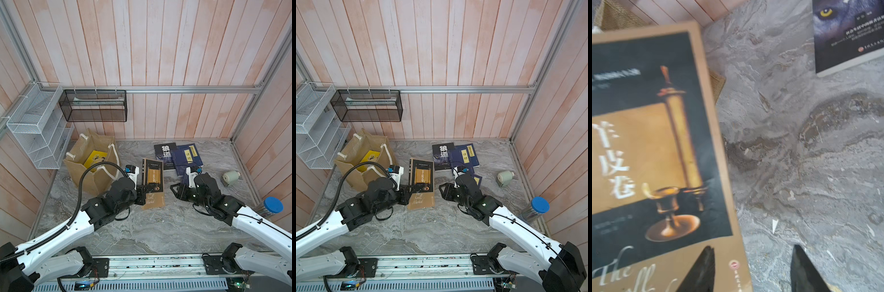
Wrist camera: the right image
### left or right to line up w/ the black book at (853, 24)?
Right.

### Robot, how far forward along the approach axis is the black book at (853, 24) from your fingertips?
About 266 mm.

### From the hand camera, give the black book at (853, 24)'s vertical offset from the gripper centerline.
114 mm up.

